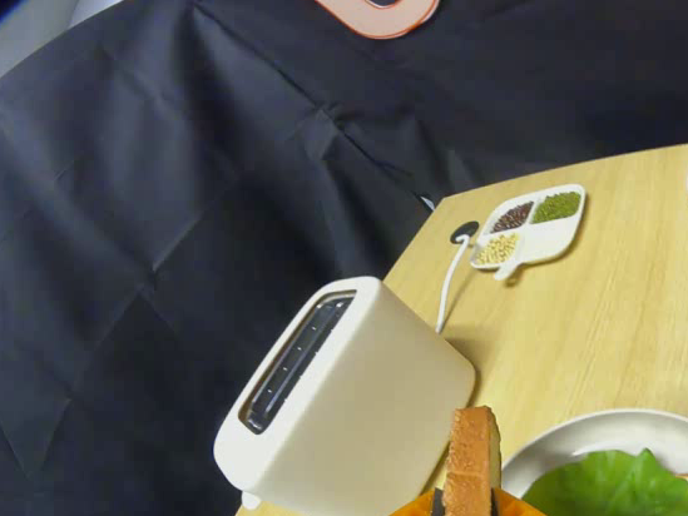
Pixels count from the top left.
Check whether the distance from the camera to the point at 261,249 exceeds 2 meters. -> nope
Estimate the camera's range to the white toaster at pixel 336,403. -> That's 0.276 meters.
How far do you reckon the white toaster at pixel 336,403 is from the leafy greens at pixel 628,509? -> Somewhere around 0.214 meters.
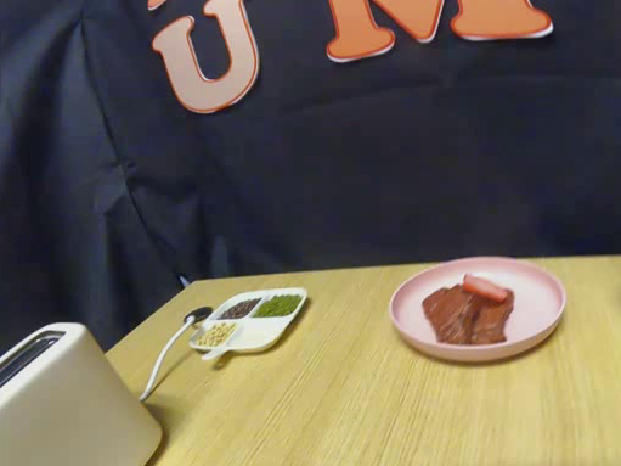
Check whether the distance from the camera to the glossy pink plate at pixel 543,307 exceeds 0.81 meters. -> nope
Estimate the camera's range to the small divided dish at pixel 252,321. -> That's 0.545 meters.
How far do you reckon the small divided dish at pixel 252,321 is from the glossy pink plate at pixel 543,307? -> Somewhere around 0.383 meters.
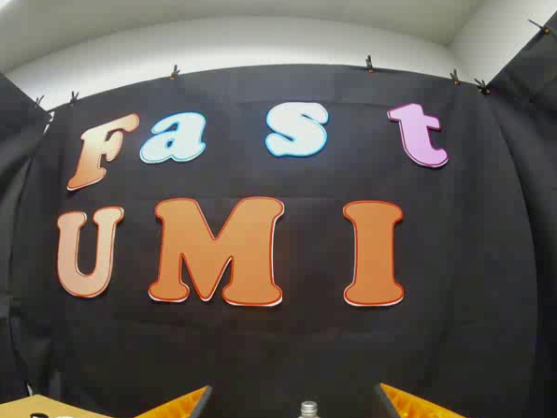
Check whether the distance from the camera to the point at 310,161 exceeds 0.43 meters. -> yep
Estimate the camera's range to the point at 84,288. -> That's 0.824 meters.
How far do you reckon the point at 152,381 is from the point at 310,161? -> Somewhere around 0.860 meters.
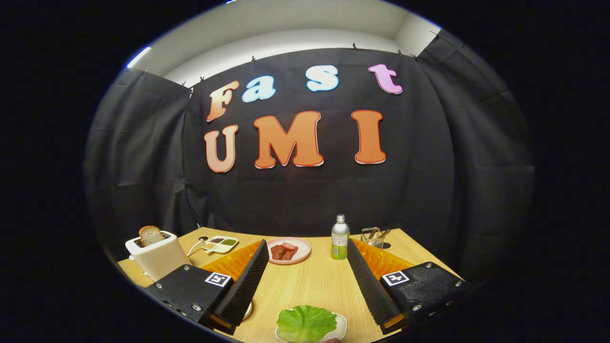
Check whether the distance from the camera to the pink plate at pixel 301,256 exceeds 0.8 meters. -> nope
Estimate the camera's range to the wooden table at pixel 309,286. -> That's 0.337 meters.
How far do you reckon the wooden table at pixel 309,286 is from the pink plate at pixel 301,256? -> Somewhere around 0.167 meters.
